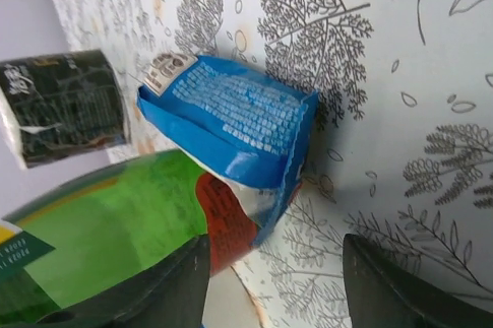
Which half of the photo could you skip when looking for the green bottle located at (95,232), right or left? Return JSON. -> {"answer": "right"}
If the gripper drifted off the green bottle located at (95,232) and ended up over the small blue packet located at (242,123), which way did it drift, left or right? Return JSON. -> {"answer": "right"}
